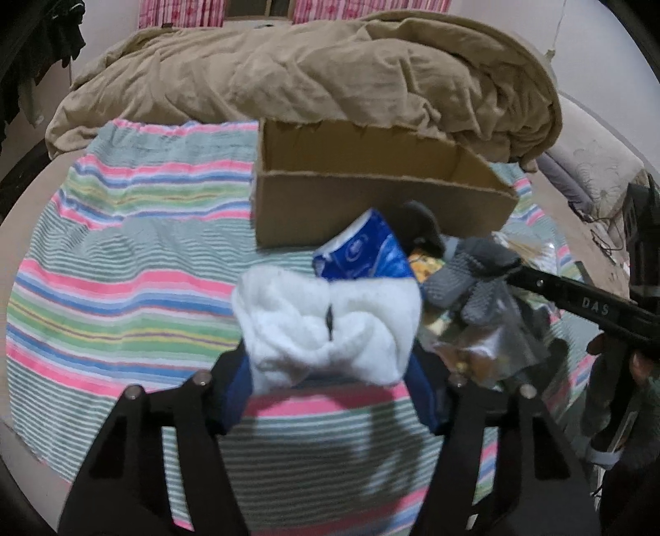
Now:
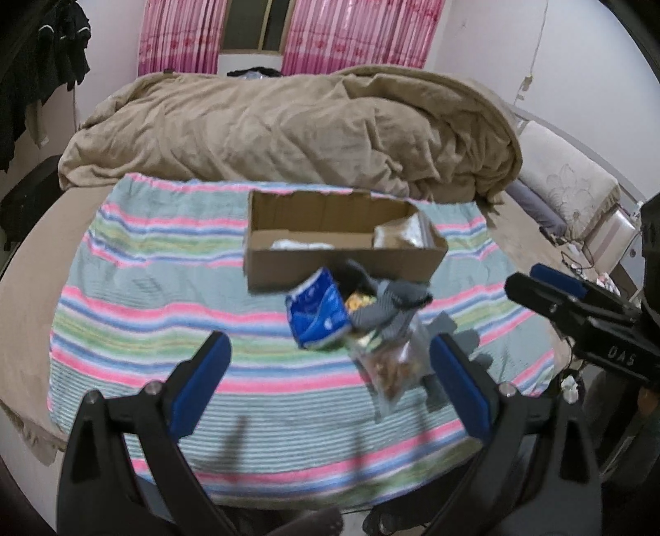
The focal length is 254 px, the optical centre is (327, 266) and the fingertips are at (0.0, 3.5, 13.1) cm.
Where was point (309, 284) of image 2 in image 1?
[352, 236]
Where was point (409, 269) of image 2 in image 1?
[476, 224]
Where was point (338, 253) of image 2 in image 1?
[397, 189]
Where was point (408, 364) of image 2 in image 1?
[498, 360]
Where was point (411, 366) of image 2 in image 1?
[501, 362]
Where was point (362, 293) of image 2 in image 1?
[425, 253]
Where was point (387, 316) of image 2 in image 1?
[463, 287]
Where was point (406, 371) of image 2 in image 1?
[496, 370]
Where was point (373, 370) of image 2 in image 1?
[455, 370]
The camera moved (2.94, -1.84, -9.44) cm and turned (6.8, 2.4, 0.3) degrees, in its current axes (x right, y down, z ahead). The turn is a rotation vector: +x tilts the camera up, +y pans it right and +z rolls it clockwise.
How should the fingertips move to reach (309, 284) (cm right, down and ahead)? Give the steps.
Match in image 1: (352, 236)
Lens distortion: small
Without the rotation = (352, 236) rotated by (-6.8, -2.4, -0.3) degrees = (341, 266)
Parallax in x = 341 - 309 = 32 px
Pixels from centre = 341 - 327 = 14 px
Depth = (focal length × move right - pixels from centre × move ahead) / parallax = (254 × 2.94 - 14 × (-9.44)) / 32 = (746.76 - (-132.16)) / 32 = 878.92 / 32 = 27.5 cm
Right of the camera = (x - centre x) × depth / focal length = (309 - 327) × 27.5 / 254 = -1.9 cm
Down from the camera = (y - centre y) × depth / focal length = (284 - 266) × 27.5 / 254 = 1.9 cm
Offset = (right, down, depth) - fingertips = (-1.9, 1.9, 27.5) - (0.0, 3.5, 13.1) = (-1.9, -1.6, 14.4) cm
Between the fingers? no
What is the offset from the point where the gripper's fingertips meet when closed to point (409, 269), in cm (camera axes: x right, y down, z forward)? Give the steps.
Match in image 1: (476, 224)
Lens distortion: too large to triangulate
Estimated depth ≈ 32.1 cm
Right of the camera ≈ 10.8 cm
Down from the camera ≈ 0.4 cm
Offset = (right, down, depth) - fingertips = (10.8, 0.4, 32.1) - (0.0, 3.5, 13.1) = (10.8, -3.1, 19.0) cm
Between the fingers? no
